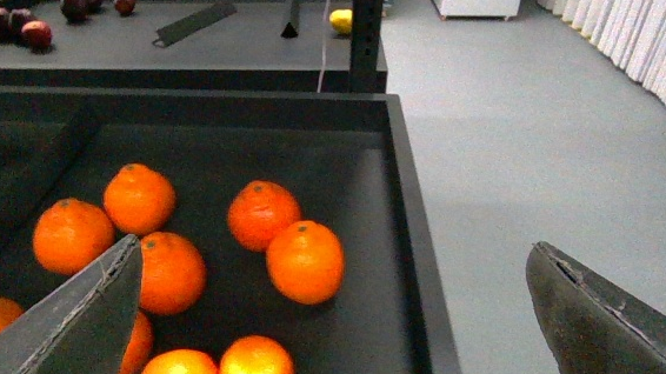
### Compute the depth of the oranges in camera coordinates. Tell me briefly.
The camera depth at the oranges is 53.1 centimetres.

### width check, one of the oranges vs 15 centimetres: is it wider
no

